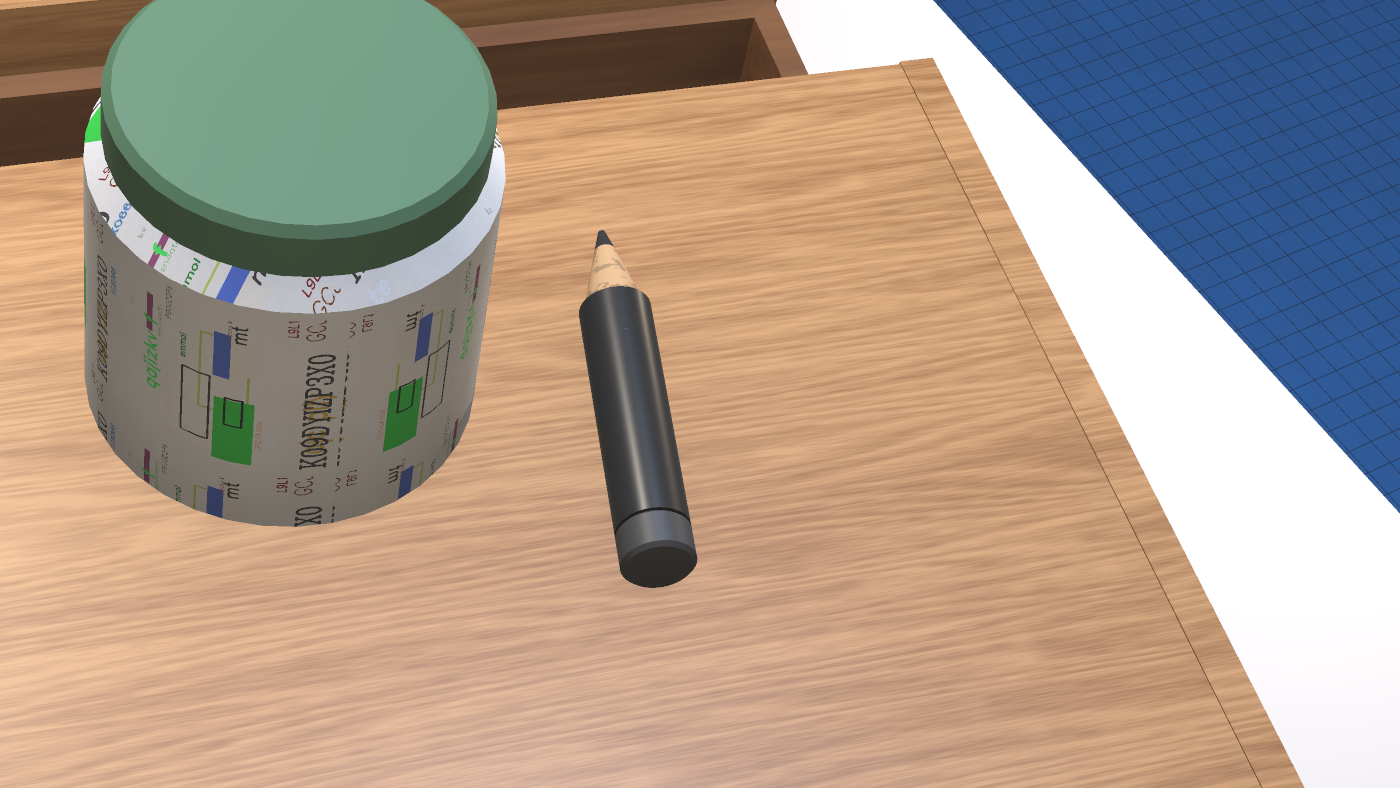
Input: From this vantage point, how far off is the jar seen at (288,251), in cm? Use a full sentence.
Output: Relative to the camera, the jar seen at (288,251) sits at a depth of 58.3 cm.
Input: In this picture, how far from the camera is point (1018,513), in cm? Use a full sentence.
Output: Point (1018,513) sits 68.7 cm from the camera.
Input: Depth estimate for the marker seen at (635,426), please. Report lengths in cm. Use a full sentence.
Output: In camera coordinates, the marker seen at (635,426) has a depth of 66.4 cm.
